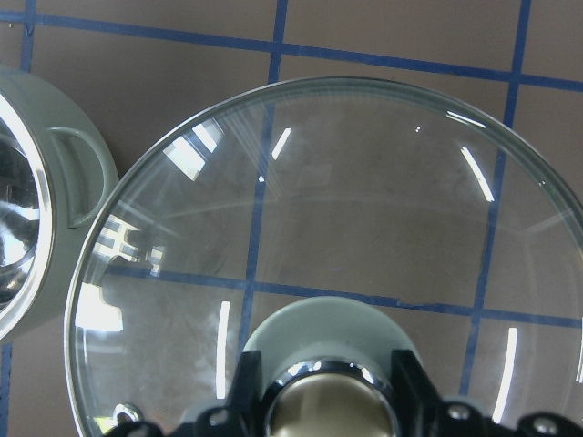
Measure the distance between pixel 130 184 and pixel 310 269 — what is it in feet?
0.692

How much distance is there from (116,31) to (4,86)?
15.2cm

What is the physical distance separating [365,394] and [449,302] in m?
0.342

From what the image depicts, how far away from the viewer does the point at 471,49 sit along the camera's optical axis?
0.408 m

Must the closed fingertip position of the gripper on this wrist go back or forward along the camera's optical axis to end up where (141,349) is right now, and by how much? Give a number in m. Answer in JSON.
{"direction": "forward", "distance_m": 0.068}

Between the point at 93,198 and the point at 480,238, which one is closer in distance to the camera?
the point at 93,198

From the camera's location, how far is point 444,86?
1.351 feet

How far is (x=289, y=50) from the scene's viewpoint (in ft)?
1.340

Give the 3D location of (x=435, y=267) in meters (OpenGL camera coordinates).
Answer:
(0.140, -0.052, -0.426)

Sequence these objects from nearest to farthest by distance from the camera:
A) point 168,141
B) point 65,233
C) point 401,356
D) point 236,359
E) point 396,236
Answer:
point 401,356
point 168,141
point 236,359
point 65,233
point 396,236

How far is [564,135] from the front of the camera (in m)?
0.416

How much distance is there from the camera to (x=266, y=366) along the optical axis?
5.92 inches

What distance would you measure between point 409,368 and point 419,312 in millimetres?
331

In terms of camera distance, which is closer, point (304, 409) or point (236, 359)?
point (304, 409)

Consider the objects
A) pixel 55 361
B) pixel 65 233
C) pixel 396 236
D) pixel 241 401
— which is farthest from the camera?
pixel 55 361

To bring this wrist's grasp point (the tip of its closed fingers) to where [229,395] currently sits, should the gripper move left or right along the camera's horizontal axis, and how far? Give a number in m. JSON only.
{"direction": "left", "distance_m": 0.031}

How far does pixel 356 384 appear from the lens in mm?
134

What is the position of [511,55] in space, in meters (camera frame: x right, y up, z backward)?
(0.209, 0.157, -0.409)

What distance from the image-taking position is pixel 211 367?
0.254 meters

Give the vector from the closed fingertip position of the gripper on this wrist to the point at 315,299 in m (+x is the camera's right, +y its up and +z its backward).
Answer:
(-0.003, 0.026, -0.010)

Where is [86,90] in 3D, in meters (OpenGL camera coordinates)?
(-0.207, 0.123, -0.411)

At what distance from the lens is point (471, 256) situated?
41.7cm

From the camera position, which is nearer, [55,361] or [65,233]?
[65,233]

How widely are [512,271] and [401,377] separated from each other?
0.297 meters

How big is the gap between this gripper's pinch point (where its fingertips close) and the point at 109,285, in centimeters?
12.4

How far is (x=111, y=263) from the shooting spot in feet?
0.708

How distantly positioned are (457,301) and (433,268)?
5.0cm
